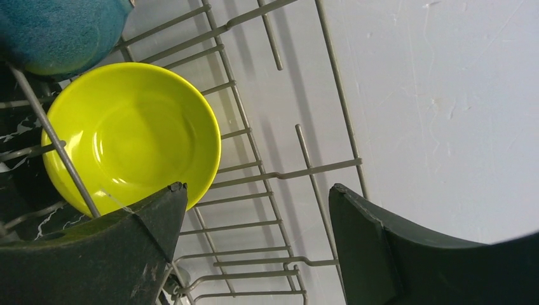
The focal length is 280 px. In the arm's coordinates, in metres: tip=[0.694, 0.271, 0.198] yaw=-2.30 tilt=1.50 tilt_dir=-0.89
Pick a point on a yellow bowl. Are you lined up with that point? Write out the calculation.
Yellow bowl: at (133, 136)
Where the gripper would land if lowered straight down: (52, 224)
Offset right in the image ≈ 0.005 m
Offset up in the image ≈ 0.068 m
Image right, in the arm's axes = (cos(yaw), sin(yaw)) = (cos(-2.30), sin(-2.30)) = (-0.666, -0.746)
Image up, in the arm's axes = (-sin(yaw), cos(yaw)) = (0.746, -0.666)
Move = offset right * image right + offset up * image up = 0.005 * (-0.666, -0.746) + 0.068 * (0.746, -0.666) = (0.047, -0.049) m
Target = tip + move = (0.694, 0.271) + (0.047, -0.049) = (0.741, 0.222) m
Length of the move = sqrt(0.047^2 + (-0.049)^2) = 0.068 m
Lined up (within 0.02 m)? 0.068 >= 0.02, so no
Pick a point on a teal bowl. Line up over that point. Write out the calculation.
Teal bowl: at (60, 32)
Where the gripper would land if lowered straight down: (52, 224)
Offset right in the image ≈ -0.082 m (measured parallel to the ground, though from here the point appears right of the landing spot)
Offset up in the image ≈ 0.073 m
Image right, in the arm's axes = (cos(yaw), sin(yaw)) = (cos(-2.30), sin(-2.30)) = (-0.666, -0.746)
Image up, in the arm's axes = (-sin(yaw), cos(yaw)) = (0.746, -0.666)
Move = offset right * image right + offset up * image up = -0.082 * (-0.666, -0.746) + 0.073 * (0.746, -0.666) = (0.109, 0.013) m
Target = tip + move = (0.694, 0.271) + (0.109, 0.013) = (0.803, 0.284) m
Length of the move = sqrt(0.109^2 + 0.013^2) = 0.110 m
Lined up before moving (within 0.02 m)? 0.110 >= 0.02, so no
